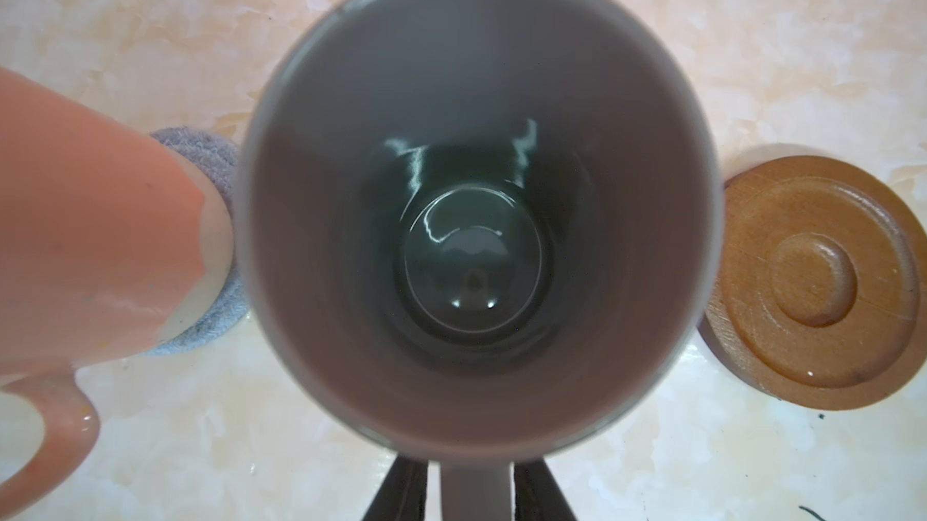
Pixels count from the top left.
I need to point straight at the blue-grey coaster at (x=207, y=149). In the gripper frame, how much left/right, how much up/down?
Shift 13.3 centimeters left and 5.2 centimeters up.
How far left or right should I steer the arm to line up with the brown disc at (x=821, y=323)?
Around 16.3 centimeters right.
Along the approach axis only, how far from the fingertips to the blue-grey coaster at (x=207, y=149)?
Around 11.5 centimeters to go.
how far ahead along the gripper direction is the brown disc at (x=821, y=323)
About 6.6 centimeters, forward only.
